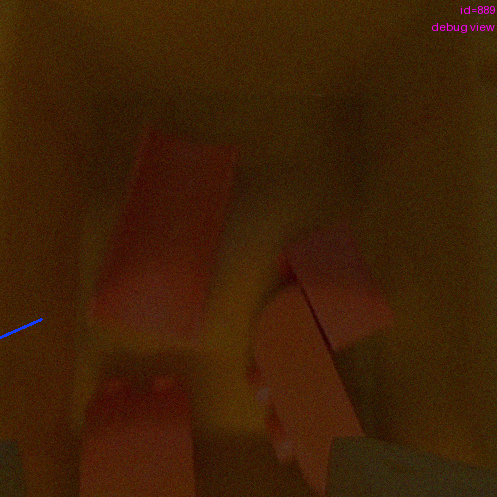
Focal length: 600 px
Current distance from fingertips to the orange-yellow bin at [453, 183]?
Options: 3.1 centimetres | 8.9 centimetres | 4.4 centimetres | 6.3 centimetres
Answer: 8.9 centimetres
